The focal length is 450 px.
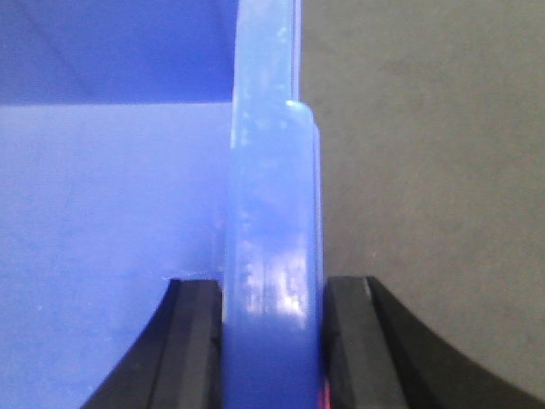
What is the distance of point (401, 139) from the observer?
22.20 inches

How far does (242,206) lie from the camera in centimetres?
10.5

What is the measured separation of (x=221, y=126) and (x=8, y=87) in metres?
0.14

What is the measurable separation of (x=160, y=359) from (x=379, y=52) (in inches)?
22.41

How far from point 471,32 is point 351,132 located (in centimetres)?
21.4

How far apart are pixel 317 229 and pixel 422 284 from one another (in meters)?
0.40

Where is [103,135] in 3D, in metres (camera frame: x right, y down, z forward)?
(-0.117, -0.048, 0.307)

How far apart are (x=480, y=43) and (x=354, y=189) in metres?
0.30

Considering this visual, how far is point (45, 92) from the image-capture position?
0.30m

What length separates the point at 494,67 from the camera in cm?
62.4

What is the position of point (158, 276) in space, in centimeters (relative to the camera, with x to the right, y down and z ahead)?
(-7.0, 4.4, 27.7)

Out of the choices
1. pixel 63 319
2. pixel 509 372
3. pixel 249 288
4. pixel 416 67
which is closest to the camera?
pixel 249 288

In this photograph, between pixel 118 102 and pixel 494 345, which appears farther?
pixel 494 345

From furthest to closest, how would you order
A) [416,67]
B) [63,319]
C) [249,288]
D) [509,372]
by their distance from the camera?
[416,67], [509,372], [63,319], [249,288]

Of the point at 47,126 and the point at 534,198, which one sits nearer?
the point at 47,126

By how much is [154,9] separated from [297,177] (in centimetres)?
16.9

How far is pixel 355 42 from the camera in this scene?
0.63m

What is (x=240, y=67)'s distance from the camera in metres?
0.12

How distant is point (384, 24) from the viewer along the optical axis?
1.888ft

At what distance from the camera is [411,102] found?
54.9 centimetres

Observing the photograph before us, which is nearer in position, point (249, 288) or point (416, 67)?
point (249, 288)

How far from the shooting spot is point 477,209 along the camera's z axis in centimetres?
50.8

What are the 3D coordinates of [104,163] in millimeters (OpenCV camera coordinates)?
(-114, -28, 302)
